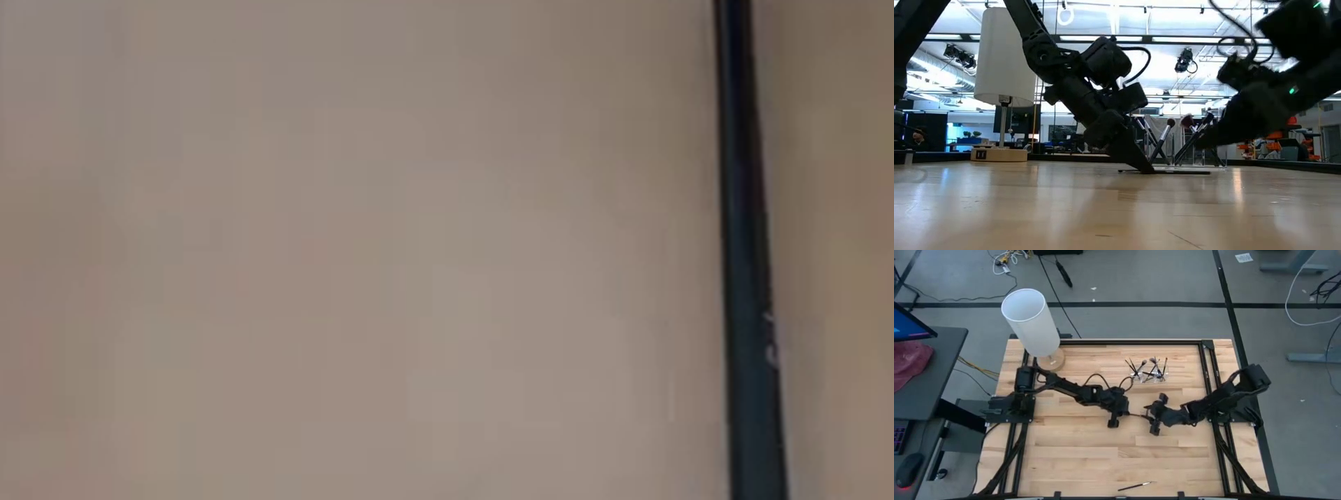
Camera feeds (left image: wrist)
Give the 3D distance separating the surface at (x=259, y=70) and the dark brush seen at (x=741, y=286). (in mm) 62 mm
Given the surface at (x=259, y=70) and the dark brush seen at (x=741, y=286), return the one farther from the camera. The surface at (x=259, y=70)
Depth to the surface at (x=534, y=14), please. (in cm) 13.3 cm
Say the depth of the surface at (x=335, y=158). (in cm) 12.7 cm
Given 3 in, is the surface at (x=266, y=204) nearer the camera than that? No
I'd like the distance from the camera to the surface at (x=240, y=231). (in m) 0.124 m
